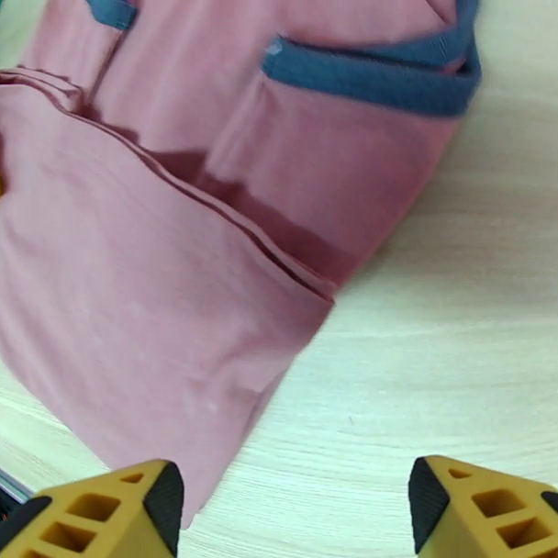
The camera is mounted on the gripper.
gap between jaw tips and the fabric @ [205, 163]?
Answer:
13.8 cm
L/R offset to the navy-edged strap @ [404, 76] from the tips?
Answer:
4.3 cm right
How far forward along the approach axis does the navy-edged strap @ [404, 76] sit relative to the gripper's fingertips?
Answer:
9.6 cm
How far vertically does the navy-edged strap @ [404, 76] sit from the gripper's forward line, in the gripper's own frame?
Answer:
9.9 cm up
